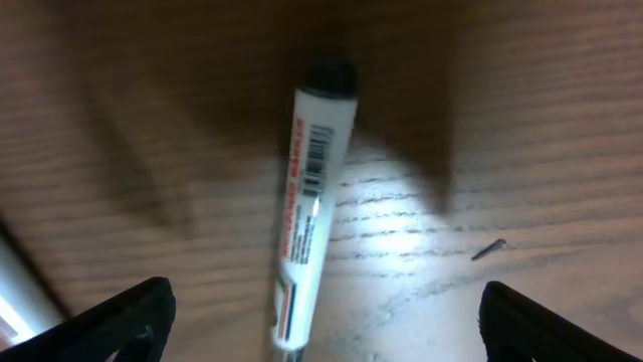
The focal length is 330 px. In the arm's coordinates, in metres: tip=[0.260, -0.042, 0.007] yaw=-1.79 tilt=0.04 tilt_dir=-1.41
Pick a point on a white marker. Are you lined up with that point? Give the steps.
White marker: pixel (313, 201)
Going straight down, the gripper lands at: (320, 276)
Gap right in the image ≈ -0.002 m
Gap up in the image ≈ 0.029 m
Image right, in the arm's axes = (cos(yaw), sin(yaw)) = (cos(-1.79), sin(-1.79)) = (-0.217, -0.976)
Image up, in the arm's axes = (-sin(yaw), cos(yaw)) = (0.976, -0.217)
Move = gap right * image right + gap up * image up = -0.002 * (-0.217, -0.976) + 0.029 * (0.976, -0.217) = (0.029, -0.004) m
Target = tip + move = (0.260, -0.042) + (0.029, -0.004) = (0.289, -0.046) m
Distance to move = sqrt(0.029^2 + (-0.004)^2) = 0.029 m
Lined up (within 0.02 m)? 0.029 >= 0.02, so no
